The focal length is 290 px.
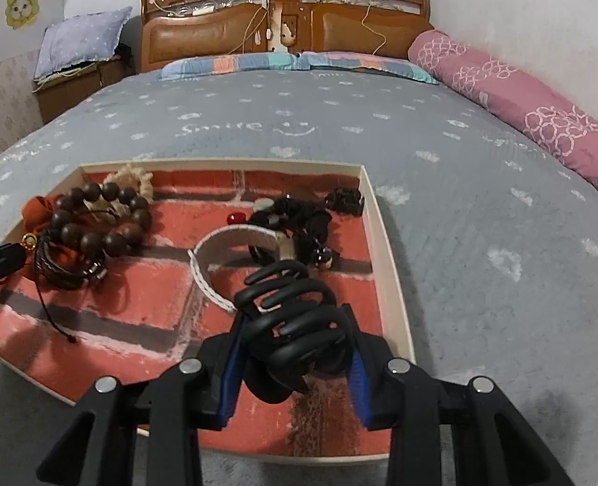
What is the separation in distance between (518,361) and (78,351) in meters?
0.286

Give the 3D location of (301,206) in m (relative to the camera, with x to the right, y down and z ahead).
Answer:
(0.002, -0.029, 0.233)

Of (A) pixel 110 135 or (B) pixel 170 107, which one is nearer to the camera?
(A) pixel 110 135

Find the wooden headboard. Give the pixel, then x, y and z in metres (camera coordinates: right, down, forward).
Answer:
[283, 21], at (-0.081, -1.225, 1.266)

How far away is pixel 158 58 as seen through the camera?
4.229ft

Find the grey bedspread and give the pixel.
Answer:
(503, 219)

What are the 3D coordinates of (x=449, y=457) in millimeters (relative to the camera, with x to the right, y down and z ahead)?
(70, 100, 93)

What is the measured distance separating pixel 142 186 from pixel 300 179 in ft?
0.513

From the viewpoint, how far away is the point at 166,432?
49mm

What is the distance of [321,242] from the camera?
0.692ft

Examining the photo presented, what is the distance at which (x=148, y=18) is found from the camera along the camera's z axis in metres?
1.209

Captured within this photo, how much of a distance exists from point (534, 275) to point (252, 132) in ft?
1.375

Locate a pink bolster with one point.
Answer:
(550, 125)

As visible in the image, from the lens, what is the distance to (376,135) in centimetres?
44.1

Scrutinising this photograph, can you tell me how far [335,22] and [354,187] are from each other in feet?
5.064

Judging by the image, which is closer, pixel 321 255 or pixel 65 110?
pixel 321 255

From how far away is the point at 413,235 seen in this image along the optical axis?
23.8 centimetres

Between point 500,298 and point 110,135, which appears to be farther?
point 110,135

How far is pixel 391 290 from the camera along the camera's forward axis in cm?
16.0

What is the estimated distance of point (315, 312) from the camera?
0.296ft
